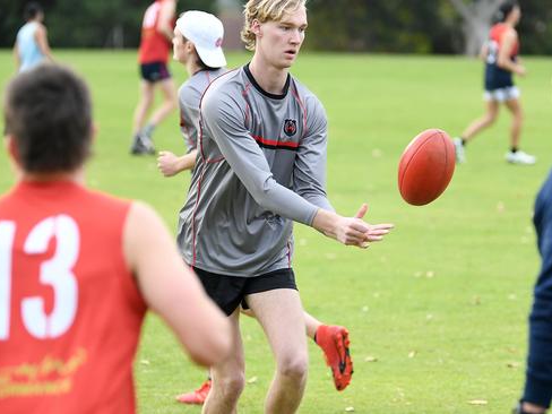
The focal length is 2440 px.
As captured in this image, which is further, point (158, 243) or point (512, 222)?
point (512, 222)

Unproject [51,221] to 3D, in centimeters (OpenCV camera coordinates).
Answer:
(-57, 4, 623)

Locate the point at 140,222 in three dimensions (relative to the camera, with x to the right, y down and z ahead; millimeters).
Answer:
(-341, 38, 6158)

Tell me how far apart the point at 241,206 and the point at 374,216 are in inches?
620

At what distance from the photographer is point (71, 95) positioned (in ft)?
20.6

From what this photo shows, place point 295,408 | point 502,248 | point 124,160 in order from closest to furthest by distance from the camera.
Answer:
point 295,408 → point 502,248 → point 124,160

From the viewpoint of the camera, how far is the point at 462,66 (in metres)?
77.0

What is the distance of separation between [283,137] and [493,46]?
25.0 meters

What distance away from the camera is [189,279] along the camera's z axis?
6067 millimetres

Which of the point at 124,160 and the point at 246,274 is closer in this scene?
the point at 246,274

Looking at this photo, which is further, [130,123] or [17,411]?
[130,123]

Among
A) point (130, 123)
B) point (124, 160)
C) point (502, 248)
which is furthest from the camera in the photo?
point (130, 123)

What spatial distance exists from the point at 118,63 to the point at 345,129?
28.6 metres

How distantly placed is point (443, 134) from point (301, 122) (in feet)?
9.51

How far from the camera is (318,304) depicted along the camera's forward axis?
753 inches

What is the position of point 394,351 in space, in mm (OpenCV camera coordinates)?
(801, 977, 16543)

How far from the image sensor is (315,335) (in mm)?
12515

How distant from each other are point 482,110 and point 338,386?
1552 inches

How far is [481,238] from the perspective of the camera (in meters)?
25.3

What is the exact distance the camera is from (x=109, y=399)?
6252 mm

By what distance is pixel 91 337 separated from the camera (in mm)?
6190

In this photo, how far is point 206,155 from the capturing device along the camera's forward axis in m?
12.0

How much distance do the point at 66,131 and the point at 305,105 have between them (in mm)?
5745
